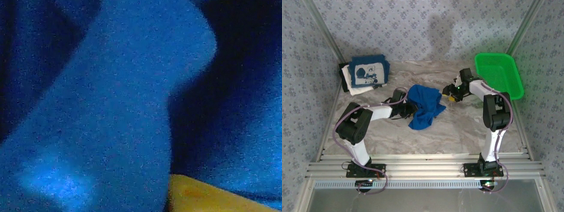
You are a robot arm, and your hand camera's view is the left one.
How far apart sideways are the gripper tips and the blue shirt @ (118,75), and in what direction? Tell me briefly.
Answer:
0.4 cm left.
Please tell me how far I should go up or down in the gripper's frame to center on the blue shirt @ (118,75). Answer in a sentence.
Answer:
Jog 4.8 cm up.
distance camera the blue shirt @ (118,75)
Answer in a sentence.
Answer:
I'd say 5.1 cm.
